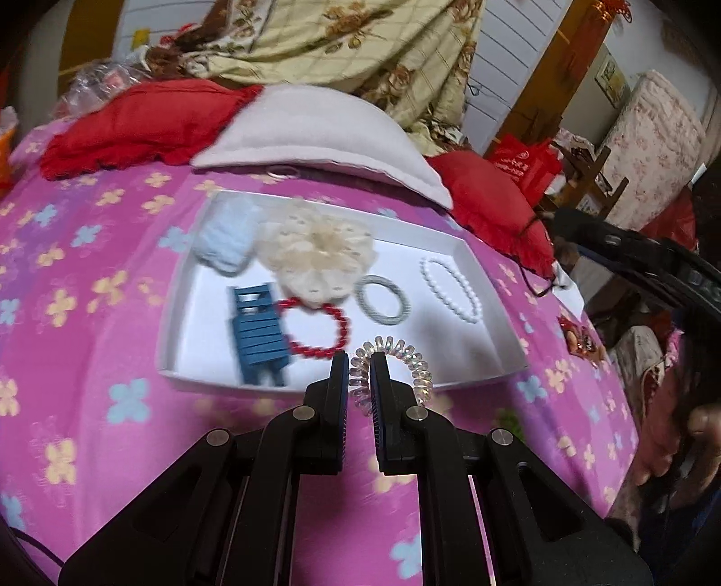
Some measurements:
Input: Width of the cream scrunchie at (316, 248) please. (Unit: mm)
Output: 105 millimetres.
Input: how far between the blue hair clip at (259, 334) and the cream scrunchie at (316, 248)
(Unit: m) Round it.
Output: 0.12 metres.
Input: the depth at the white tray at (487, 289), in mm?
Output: 328 millimetres.
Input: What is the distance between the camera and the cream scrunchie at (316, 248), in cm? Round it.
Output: 25 centimetres.
